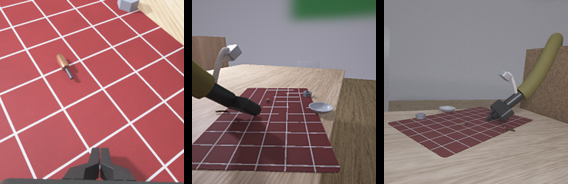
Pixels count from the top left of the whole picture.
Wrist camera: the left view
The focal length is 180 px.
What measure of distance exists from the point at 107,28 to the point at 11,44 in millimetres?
142

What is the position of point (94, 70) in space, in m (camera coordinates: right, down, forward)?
(0.003, -0.028, 0.232)

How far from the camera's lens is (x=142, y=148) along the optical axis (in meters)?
0.179

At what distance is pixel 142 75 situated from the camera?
9.13 inches

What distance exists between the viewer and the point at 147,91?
0.218 m

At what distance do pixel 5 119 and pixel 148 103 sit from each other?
15.6 cm

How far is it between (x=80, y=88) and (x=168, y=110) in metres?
0.105

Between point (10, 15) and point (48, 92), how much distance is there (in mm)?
159

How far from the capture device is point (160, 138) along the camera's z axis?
186 millimetres

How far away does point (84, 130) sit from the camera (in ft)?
0.614

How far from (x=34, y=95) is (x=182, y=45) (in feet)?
0.731

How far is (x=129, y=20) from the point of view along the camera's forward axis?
295 mm

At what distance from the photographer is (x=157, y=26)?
29.0 cm

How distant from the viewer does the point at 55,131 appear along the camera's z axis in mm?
185

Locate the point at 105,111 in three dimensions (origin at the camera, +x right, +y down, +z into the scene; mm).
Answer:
(15, 22, 200)

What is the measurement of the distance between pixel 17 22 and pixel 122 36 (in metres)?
0.159

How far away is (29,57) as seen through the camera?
0.239m

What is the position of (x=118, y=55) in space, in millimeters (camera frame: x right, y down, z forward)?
(37, -50, 249)
